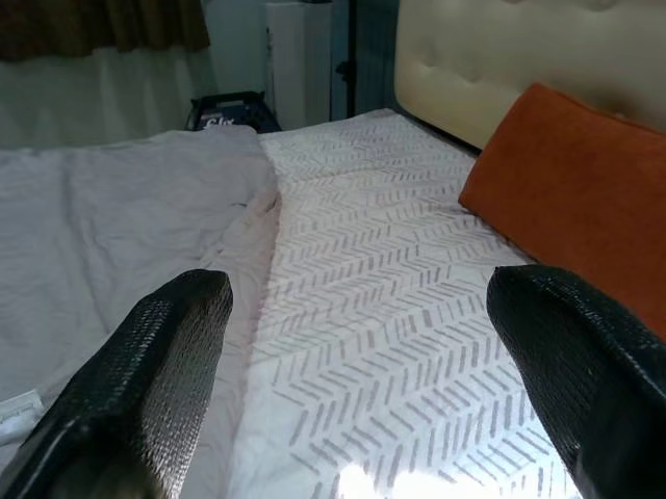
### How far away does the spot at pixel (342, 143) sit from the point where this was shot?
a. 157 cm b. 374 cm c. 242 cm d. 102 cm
d.

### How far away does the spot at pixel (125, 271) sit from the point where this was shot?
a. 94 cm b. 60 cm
b.

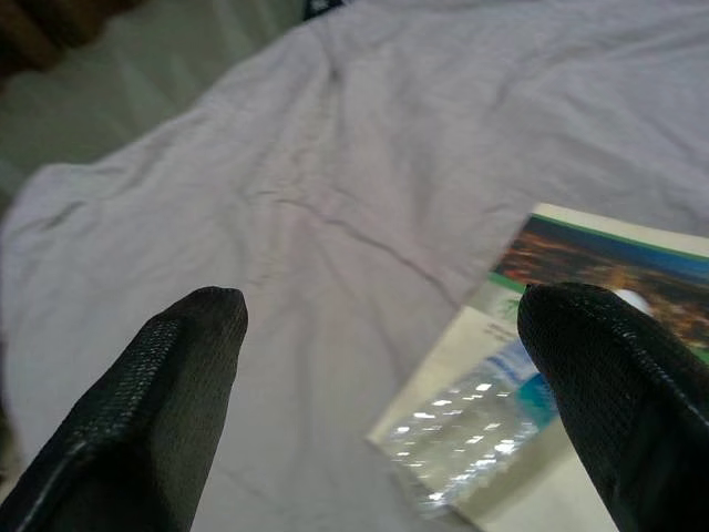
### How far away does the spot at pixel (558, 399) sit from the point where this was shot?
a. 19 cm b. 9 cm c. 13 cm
b.

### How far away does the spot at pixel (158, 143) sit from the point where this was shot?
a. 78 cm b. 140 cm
a.

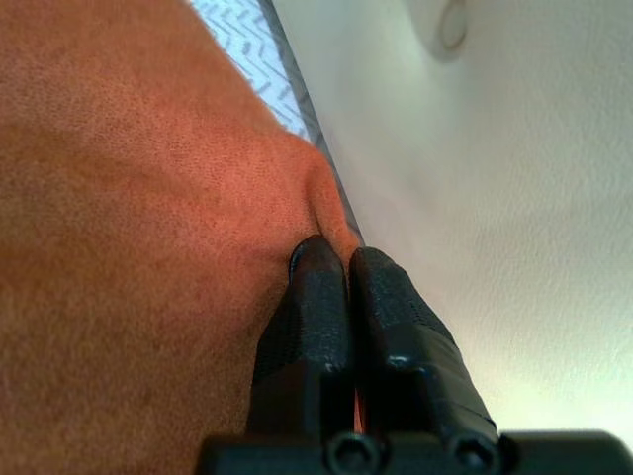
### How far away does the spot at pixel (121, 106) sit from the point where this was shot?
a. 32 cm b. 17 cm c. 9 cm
c.

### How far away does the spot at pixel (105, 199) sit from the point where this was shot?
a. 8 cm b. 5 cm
a.

